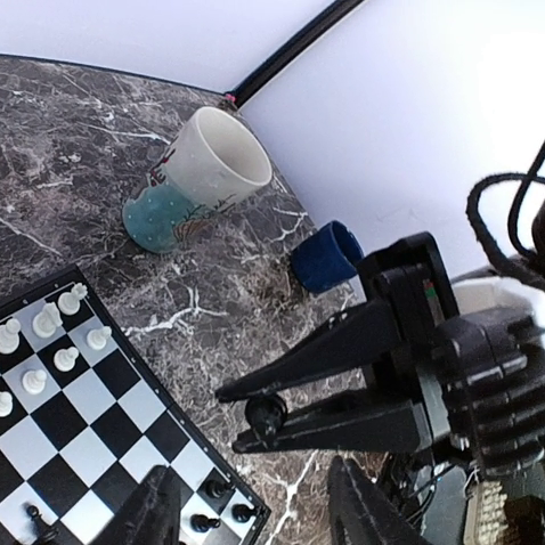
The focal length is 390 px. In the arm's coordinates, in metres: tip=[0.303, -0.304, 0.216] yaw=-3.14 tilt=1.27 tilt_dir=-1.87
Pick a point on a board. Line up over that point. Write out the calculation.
Board: at (76, 445)
Where the gripper would land: (46, 506)
Gap right in the picture ≈ 0.014 m
Gap up in the picture ≈ 0.047 m
Picture right, in the arm's axes = (cos(yaw), sin(yaw)) = (cos(-3.14), sin(-3.14)) = (-1.000, -0.002)
Picture up, in the arm's axes = (-sin(yaw), cos(yaw)) = (0.002, -1.000)
Move = gap right × picture right + gap up × picture up = 0.014 × (-1.000, -0.002) + 0.047 × (0.002, -1.000) = (-0.014, -0.047) m
Goal = tip + move = (0.303, -0.304) + (-0.014, -0.047) = (0.289, -0.351) m
Length of the move = √((-0.014)² + (-0.047)²) = 0.049 m
Lined up already (within 0.02 m)? 0.049 ≥ 0.02, so no
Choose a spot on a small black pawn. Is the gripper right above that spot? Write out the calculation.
Small black pawn: at (201, 522)
Where the gripper would land: (46, 506)
Gap right in the picture ≈ 0.119 m
Gap up in the picture ≈ 0.009 m (measured in the arm's xy plane; from this camera angle, the point appears below the landing spot)
Picture right, in the arm's axes = (cos(yaw), sin(yaw)) = (cos(-3.14), sin(-3.14)) = (-1.000, -0.002)
Picture up, in the arm's axes = (-sin(yaw), cos(yaw)) = (0.002, -1.000)
Move = gap right × picture right + gap up × picture up = 0.119 × (-1.000, -0.002) + 0.009 × (0.002, -1.000) = (-0.119, -0.009) m
Goal = tip + move = (0.303, -0.304) + (-0.119, -0.009) = (0.184, -0.313) m
Length of the move = √((-0.119)² + (-0.009)²) = 0.119 m
Lined up (within 0.02 m)? 0.119 ≥ 0.02, so no
